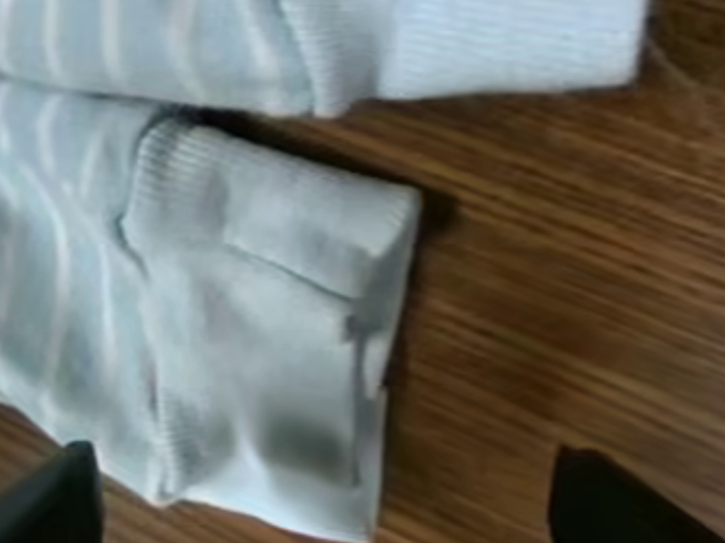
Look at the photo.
the ribbed cuff at pixel (269, 238) width, estimated: 0.037 m
